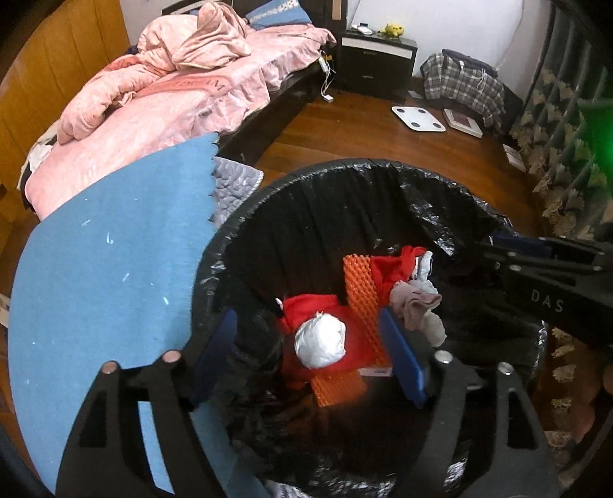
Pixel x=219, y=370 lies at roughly 3.2 inches from the camera.
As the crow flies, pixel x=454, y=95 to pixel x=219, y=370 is 73.8 inches.
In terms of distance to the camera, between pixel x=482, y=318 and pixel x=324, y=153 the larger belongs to pixel x=324, y=153.
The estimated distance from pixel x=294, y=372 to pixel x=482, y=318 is 8.5 inches.
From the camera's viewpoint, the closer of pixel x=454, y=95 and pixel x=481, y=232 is pixel x=481, y=232.
